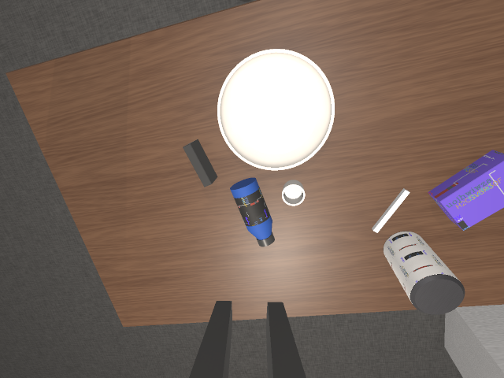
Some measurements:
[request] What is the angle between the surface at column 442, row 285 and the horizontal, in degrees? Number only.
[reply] 0
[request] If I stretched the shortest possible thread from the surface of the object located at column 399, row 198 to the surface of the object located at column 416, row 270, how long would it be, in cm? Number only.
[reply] 2.3
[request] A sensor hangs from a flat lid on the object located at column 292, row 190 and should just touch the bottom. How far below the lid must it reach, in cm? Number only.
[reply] 2.1
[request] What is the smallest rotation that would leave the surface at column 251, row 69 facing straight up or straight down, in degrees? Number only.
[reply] 25
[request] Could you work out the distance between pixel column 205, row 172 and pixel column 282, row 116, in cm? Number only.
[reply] 14.6
